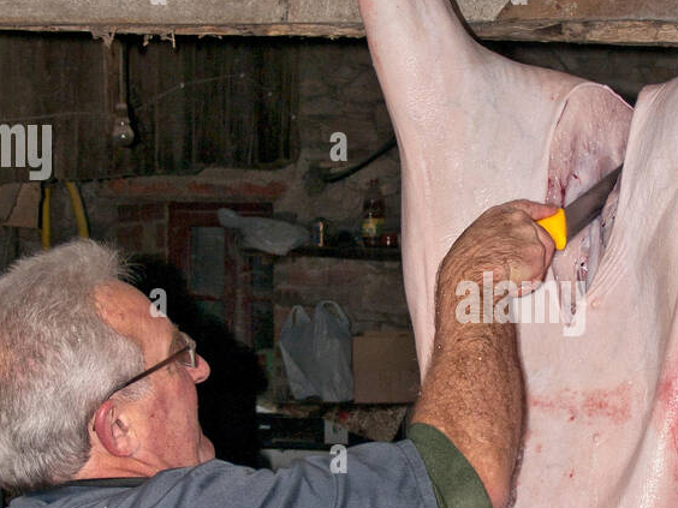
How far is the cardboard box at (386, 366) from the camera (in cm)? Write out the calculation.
Edge pixels: (386, 328), (386, 405)
Real size ~ 34.7 cm
Apparent size = 405 - 328 = 77 px
Focal length ~ 1300 px
Distance from the camera = focal length * real size / apparent size = 1300 * 34.7 / 77 = 585.8 cm
